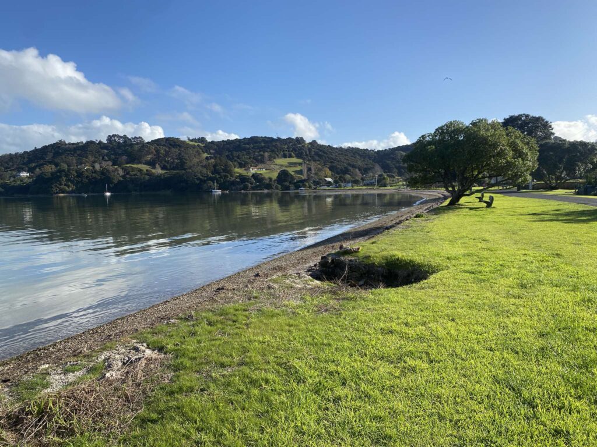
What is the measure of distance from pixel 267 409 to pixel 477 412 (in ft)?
8.20

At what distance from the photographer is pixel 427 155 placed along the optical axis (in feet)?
109

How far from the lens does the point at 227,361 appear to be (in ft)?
17.5

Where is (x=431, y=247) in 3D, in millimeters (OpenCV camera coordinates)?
(5310, 969, 12750)

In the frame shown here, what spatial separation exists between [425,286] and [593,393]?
4.47m

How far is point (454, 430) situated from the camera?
3453 millimetres

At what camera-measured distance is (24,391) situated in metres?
5.50

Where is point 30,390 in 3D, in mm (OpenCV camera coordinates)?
(-4597, 2876, 5465)

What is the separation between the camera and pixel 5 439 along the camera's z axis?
389 centimetres

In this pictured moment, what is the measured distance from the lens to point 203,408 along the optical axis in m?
4.16

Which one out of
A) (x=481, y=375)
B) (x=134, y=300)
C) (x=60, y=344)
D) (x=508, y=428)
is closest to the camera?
(x=508, y=428)

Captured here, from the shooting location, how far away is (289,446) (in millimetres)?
3422

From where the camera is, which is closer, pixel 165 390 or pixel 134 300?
pixel 165 390

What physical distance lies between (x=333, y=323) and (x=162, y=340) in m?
3.63

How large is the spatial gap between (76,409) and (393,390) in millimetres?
4278

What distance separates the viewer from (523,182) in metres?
32.6

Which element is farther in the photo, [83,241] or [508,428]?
[83,241]

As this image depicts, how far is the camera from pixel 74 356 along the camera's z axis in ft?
23.3

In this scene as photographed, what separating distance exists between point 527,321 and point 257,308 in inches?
229

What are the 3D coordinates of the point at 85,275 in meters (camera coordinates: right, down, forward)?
(-11.49, 2.81, 17.17)

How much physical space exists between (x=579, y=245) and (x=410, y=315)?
918 cm

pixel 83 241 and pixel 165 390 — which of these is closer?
pixel 165 390

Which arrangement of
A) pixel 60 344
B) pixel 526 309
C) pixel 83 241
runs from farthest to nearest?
pixel 83 241 > pixel 60 344 > pixel 526 309
